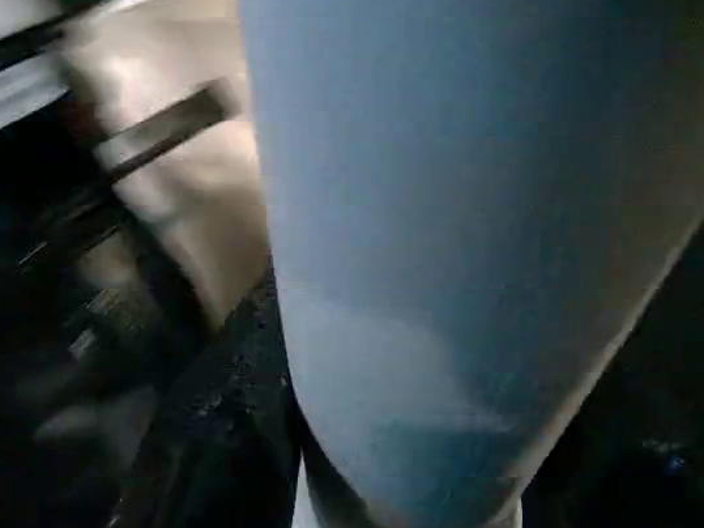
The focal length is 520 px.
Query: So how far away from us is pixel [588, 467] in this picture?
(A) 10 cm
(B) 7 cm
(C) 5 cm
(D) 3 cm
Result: (B)
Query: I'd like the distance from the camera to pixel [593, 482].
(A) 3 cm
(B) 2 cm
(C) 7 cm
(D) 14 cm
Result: (C)
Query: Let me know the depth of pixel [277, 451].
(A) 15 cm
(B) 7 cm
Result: (B)
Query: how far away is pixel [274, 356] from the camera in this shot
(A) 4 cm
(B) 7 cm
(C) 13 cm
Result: (B)
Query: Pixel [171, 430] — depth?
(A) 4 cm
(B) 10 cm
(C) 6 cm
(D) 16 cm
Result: (C)
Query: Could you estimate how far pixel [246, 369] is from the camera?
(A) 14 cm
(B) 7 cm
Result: (B)
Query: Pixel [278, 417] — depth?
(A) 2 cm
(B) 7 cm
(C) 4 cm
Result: (B)
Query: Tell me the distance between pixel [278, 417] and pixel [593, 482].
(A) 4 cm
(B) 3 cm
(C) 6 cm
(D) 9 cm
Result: (A)
